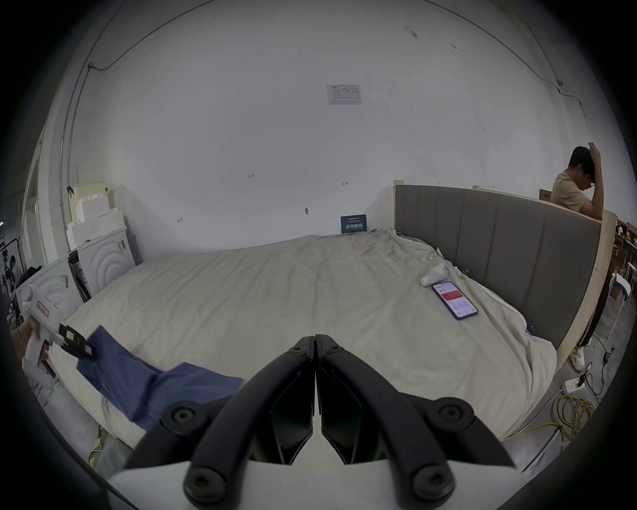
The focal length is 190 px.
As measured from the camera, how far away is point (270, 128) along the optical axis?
1.012 meters

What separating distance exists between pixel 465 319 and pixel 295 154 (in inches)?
47.13

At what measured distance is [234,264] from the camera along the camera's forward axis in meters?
0.903

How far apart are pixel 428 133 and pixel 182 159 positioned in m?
1.796

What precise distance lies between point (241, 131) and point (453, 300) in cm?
141.8

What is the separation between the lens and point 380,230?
118.1 cm

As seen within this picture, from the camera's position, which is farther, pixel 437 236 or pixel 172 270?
pixel 172 270

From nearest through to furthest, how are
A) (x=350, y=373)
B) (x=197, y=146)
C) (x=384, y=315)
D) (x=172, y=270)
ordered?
(x=350, y=373) → (x=384, y=315) → (x=172, y=270) → (x=197, y=146)

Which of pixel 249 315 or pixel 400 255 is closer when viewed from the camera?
pixel 249 315

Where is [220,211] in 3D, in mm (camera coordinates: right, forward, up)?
(-685, 1181, 306)

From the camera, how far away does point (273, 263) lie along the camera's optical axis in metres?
0.852

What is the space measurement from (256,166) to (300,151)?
11.76 inches

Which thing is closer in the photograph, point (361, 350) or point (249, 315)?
point (361, 350)

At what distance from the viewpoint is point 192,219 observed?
118.4 centimetres

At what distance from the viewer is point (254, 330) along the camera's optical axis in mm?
450

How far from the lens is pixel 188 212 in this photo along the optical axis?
116.3cm

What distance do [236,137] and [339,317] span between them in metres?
1.240

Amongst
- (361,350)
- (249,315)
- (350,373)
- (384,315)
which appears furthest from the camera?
(249,315)

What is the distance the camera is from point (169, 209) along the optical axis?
3.737ft

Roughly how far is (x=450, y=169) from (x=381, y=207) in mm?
683

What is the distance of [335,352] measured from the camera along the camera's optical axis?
0.268 feet

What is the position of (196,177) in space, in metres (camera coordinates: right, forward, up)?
(-0.864, 1.081, 0.555)

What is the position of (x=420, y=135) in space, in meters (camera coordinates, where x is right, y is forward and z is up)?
(0.731, 1.048, 0.860)
